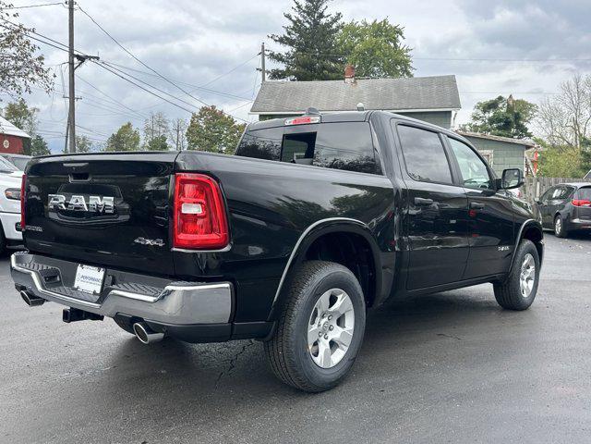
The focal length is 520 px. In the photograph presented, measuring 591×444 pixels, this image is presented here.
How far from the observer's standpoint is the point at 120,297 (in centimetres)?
278

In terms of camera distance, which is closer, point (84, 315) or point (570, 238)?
point (84, 315)

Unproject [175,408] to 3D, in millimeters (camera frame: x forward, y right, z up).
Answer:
(3115, -711, -1107)

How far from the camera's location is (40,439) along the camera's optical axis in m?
2.73

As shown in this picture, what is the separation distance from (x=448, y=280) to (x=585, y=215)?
33.9ft

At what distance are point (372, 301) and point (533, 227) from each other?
273 cm

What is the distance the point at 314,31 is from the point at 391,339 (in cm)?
4747

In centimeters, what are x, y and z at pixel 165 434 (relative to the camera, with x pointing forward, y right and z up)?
(279, -69, -113)

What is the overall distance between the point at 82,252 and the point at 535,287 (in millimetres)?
4709

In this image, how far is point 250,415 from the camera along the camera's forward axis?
3.02 metres

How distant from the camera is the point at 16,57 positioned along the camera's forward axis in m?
17.8

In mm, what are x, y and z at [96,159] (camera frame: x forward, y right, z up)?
(3059, -1162, 364)

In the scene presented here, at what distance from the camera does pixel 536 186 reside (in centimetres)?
2264

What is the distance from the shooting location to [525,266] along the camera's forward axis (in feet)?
18.2

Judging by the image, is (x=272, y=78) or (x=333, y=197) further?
(x=272, y=78)

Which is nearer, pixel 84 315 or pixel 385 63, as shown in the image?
pixel 84 315

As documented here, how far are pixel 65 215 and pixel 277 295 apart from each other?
1428 mm

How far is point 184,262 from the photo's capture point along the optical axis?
2650 millimetres

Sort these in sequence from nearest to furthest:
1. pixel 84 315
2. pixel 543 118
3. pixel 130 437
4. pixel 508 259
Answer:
pixel 130 437 → pixel 84 315 → pixel 508 259 → pixel 543 118

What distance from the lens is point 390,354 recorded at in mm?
4113

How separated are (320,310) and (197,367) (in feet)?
3.71

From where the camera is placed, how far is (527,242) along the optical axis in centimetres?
550

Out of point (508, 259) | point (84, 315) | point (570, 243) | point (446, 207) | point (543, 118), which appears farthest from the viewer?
point (543, 118)
